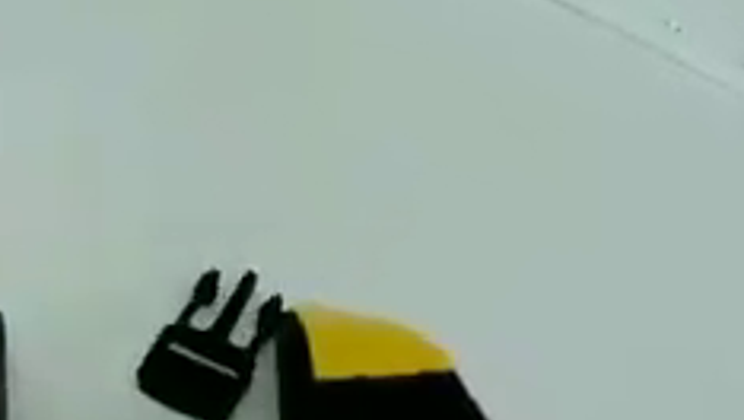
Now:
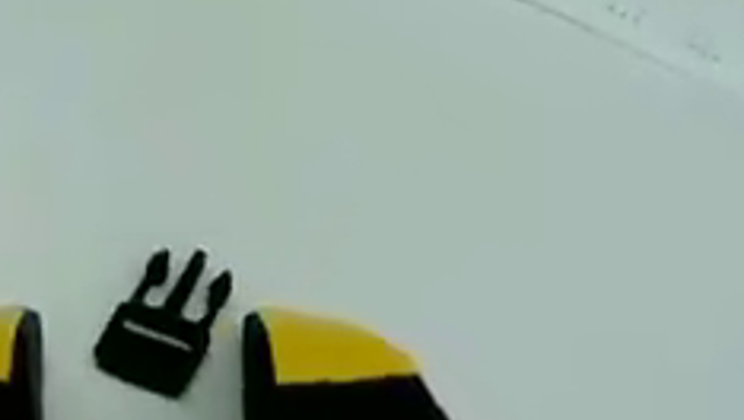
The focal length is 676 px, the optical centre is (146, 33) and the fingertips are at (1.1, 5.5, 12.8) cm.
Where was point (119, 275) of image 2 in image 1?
[165, 294]
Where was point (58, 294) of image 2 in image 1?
[104, 310]
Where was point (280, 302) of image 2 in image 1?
[321, 299]
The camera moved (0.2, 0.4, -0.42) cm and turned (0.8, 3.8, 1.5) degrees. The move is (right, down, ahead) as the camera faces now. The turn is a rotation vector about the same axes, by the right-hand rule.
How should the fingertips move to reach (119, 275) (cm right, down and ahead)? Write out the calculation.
Same point in image 1: (165, 294)
Lens distortion: too large to triangulate
Estimated depth ≈ 14.0 cm
Right of the camera ≈ -0.6 cm
Down from the camera ≈ 5.3 cm
From the fingertips = (right, down, depth) − fingertips = (-0.6, 5.3, 14.0) − (1.1, 5.5, 12.8) = (-1.7, -0.2, 1.2) cm
Between the fingers? maybe
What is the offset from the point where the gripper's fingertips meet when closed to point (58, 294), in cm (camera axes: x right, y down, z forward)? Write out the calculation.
Same point in image 1: (104, 310)
Lens distortion: significant, but it mostly cancels in the depth
Without the rotation = (104, 310) rotated by (-0.8, -3.8, -1.5) degrees = (66, 324)
Disparity in y = 324 − 294 = 30 px
Pixels from centre = 324 − 33 = 291 px
Depth = (focal length × move down − pixels from centre × move ahead) / disparity = (676 × 0.4 − 291 × (-0.42)) / 30 = (270.4 − (-122.22)) / 30 = 392.62 / 30 = 13.1 cm
Right of the camera ≈ -1.8 cm
Down from the camera ≈ 5.4 cm
From the fingertips = (right, down, depth) − fingertips = (-1.8, 5.4, 13.1) − (1.1, 5.5, 12.8) = (-2.9, -0.1, 0.3) cm
Between the fingers? maybe
